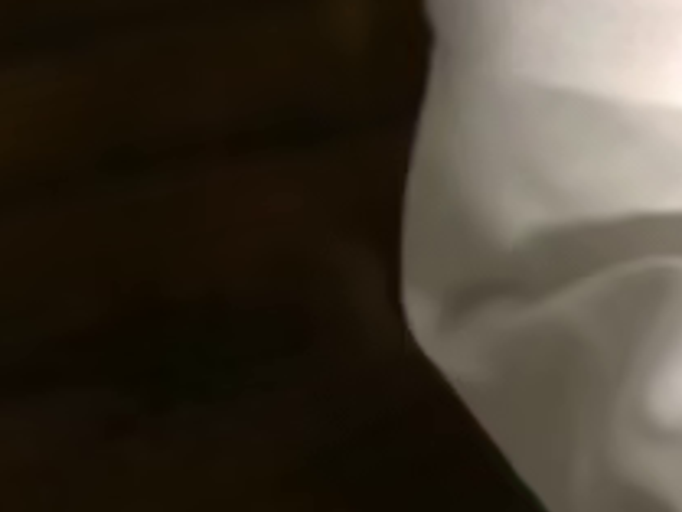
Question: What's the range from the camera to the spot at (494, 161)?
Answer: 10.9 cm.

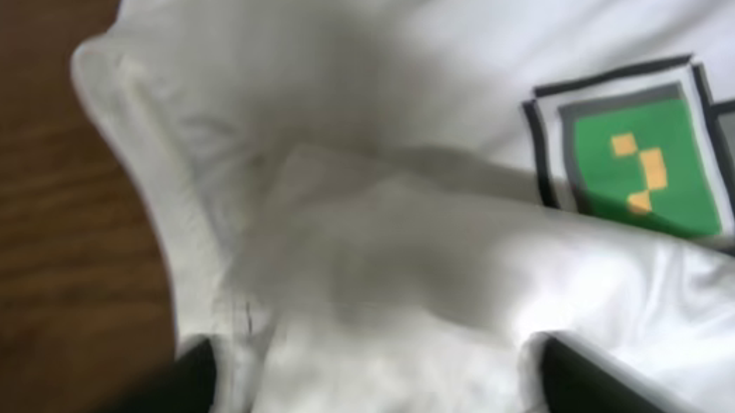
Question: What's the range from the camera to the spot at (550, 399)?
Answer: 8.3 cm.

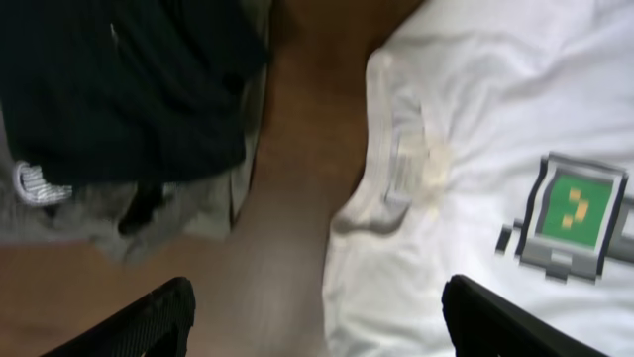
Question: What's the range from the camera to the spot at (430, 93)?
Answer: 29.2 cm.

